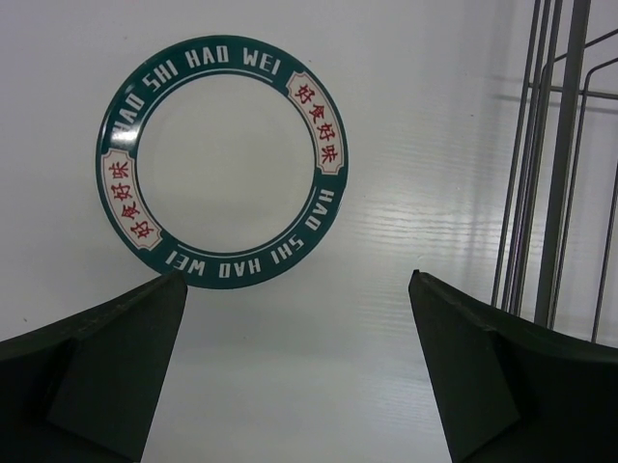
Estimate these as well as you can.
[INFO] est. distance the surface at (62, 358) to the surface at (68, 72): 0.286 m.
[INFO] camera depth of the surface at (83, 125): 0.282 m.
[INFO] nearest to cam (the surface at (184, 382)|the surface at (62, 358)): The surface at (62, 358).
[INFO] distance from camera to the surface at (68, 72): 0.283 m.
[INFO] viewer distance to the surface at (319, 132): 0.278 m.
